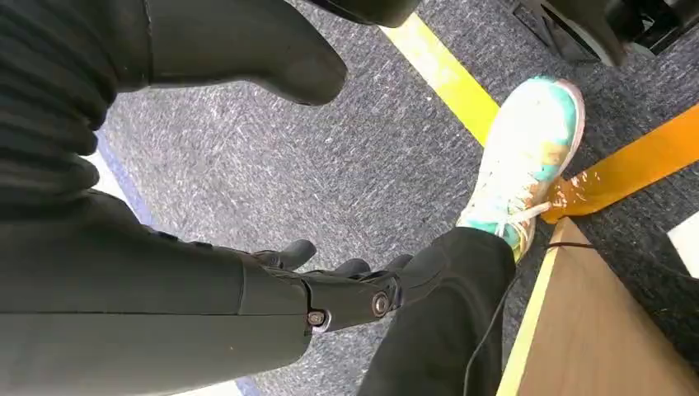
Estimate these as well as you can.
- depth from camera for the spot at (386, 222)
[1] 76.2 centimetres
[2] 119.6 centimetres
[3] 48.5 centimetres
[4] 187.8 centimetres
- [1]
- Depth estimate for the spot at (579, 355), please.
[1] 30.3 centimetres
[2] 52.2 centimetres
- [1]
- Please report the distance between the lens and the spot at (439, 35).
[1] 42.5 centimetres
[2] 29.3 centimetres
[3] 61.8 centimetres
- [3]
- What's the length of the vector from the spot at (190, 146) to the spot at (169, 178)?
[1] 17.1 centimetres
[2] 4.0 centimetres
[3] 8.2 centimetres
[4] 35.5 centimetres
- [1]
